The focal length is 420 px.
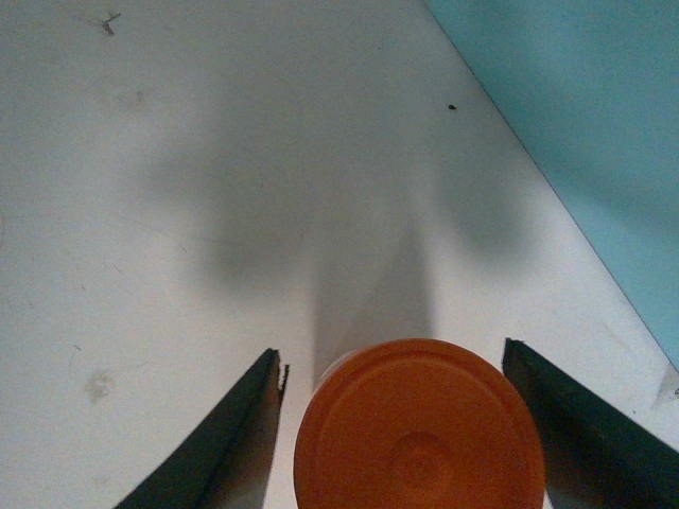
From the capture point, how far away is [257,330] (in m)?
0.154

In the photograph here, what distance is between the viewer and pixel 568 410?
0.269 ft

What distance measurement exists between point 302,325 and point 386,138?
0.084 meters

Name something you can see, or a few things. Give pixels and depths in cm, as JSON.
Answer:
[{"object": "orange cylinder", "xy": [419, 428], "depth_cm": 7.7}]

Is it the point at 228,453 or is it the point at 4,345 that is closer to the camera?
the point at 228,453

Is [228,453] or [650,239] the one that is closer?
[228,453]

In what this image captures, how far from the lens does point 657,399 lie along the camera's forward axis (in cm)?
15.7

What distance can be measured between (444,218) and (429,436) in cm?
10.7

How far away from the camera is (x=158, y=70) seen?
0.175m

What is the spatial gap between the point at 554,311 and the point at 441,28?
0.133 m

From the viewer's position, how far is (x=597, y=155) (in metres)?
0.137

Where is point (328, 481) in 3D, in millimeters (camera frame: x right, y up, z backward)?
(-2, -39, -74)

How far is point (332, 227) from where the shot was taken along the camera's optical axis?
0.164 meters

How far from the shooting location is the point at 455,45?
0.607 feet

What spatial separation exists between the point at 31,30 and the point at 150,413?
0.165m

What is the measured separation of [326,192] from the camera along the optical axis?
0.550 feet

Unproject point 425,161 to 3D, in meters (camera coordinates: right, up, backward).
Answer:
(0.035, 0.040, -0.174)

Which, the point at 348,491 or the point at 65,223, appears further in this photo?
the point at 65,223
